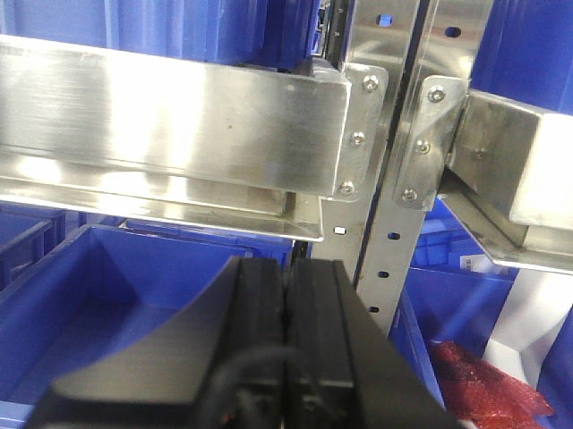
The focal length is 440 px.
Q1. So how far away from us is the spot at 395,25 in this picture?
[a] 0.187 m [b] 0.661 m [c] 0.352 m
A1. c

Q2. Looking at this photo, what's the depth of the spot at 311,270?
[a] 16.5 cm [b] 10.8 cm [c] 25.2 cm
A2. b

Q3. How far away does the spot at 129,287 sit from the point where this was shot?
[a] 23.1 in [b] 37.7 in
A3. b

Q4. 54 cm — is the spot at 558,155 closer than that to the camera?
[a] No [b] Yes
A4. b

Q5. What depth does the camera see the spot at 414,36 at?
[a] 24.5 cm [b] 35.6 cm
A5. b

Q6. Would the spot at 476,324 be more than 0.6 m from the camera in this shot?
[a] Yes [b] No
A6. a

